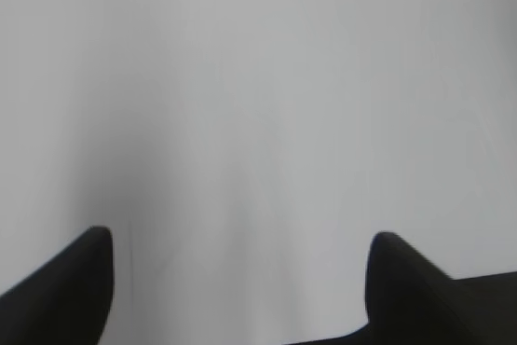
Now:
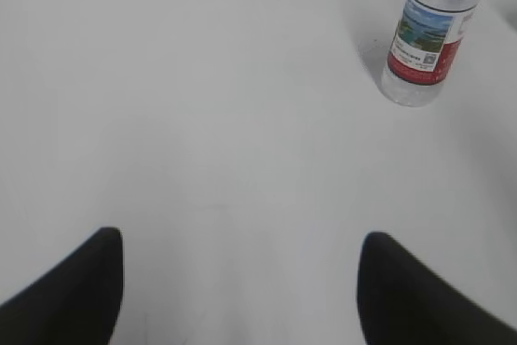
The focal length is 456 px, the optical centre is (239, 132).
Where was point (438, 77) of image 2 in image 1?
out of view
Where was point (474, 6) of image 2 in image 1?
out of view
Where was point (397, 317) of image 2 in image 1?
on the gripper
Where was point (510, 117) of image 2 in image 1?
out of view
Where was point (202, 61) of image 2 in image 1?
out of view
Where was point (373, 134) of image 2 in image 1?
[396, 9]
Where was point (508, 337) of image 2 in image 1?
on the gripper
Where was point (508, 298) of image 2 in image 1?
out of view
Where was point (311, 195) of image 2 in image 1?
[318, 88]
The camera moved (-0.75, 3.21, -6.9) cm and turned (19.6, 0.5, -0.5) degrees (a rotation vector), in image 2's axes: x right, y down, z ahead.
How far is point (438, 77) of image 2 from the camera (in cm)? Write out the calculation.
Match in image 1: out of view, so can't triangulate
Depth by eye ≈ 47.2 cm
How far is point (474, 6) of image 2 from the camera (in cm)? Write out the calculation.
Match in image 1: out of view, so can't triangulate
Depth by eye ≈ 41.1 cm
